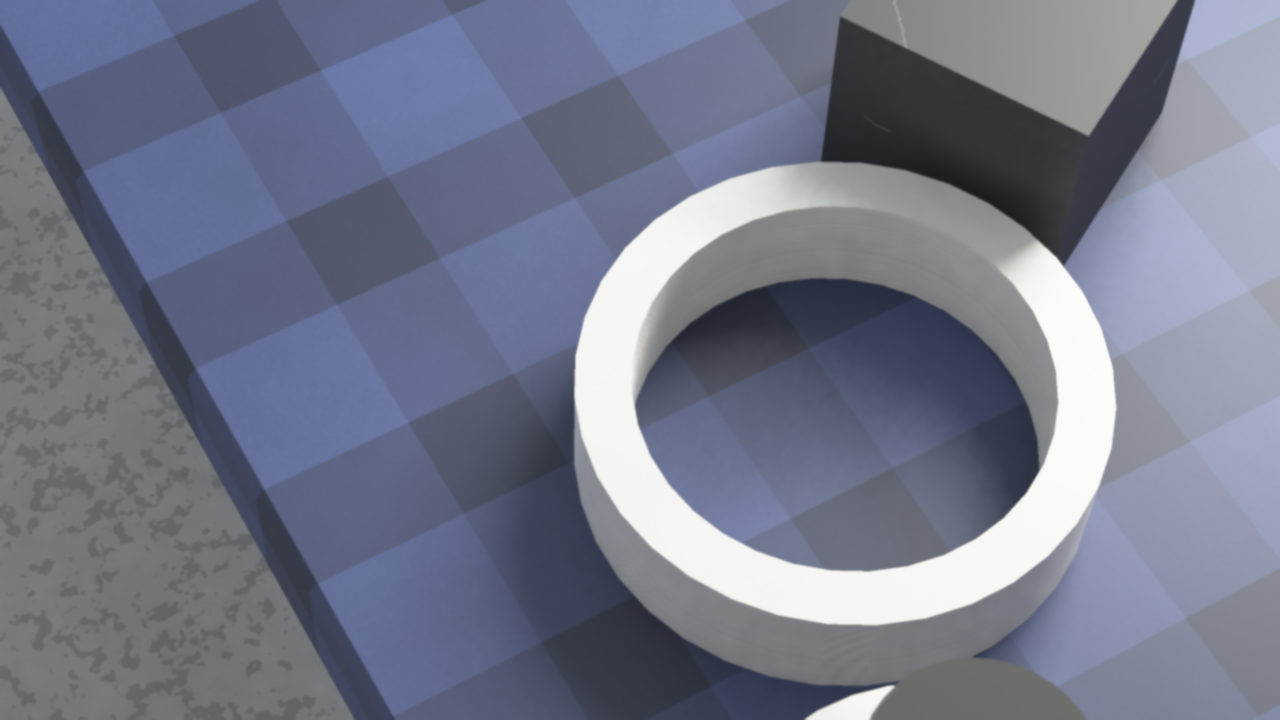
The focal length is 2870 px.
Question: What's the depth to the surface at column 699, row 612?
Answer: 49.6 centimeters

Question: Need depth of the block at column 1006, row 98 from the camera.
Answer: 51.0 centimeters

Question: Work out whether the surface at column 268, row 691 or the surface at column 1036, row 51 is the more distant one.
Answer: the surface at column 268, row 691

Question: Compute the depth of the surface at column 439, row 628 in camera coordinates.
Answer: 50.8 centimeters

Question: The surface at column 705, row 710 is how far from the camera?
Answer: 50.1 centimeters

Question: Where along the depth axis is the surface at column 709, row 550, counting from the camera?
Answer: 49.0 centimeters

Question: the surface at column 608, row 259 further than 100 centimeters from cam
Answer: no

